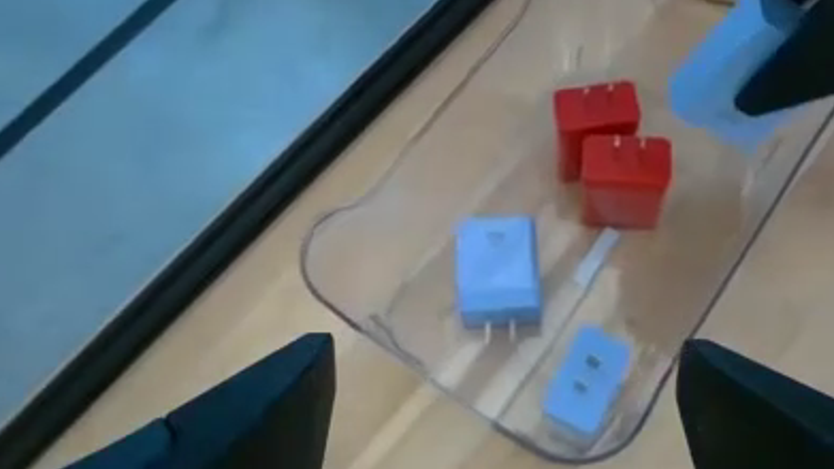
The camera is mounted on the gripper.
- end effector lateral offset to the red block at <596, 109>: 7.5 cm right
- tool tip to the blue block at <498, 239>: 27.8 cm
- TCP advance needed to reach the red block at <596, 109>: 28.4 cm
